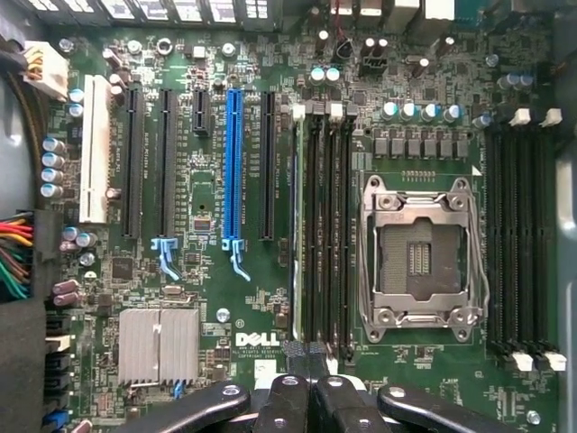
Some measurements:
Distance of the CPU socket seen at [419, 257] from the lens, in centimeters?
about 22.2 centimeters
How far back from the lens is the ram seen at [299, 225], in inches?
about 8.0 inches
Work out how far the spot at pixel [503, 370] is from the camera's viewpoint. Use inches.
about 8.8 inches
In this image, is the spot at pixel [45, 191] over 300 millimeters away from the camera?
no
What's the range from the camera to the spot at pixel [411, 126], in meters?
about 0.226 meters
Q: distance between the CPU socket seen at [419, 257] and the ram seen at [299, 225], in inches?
about 3.2 inches
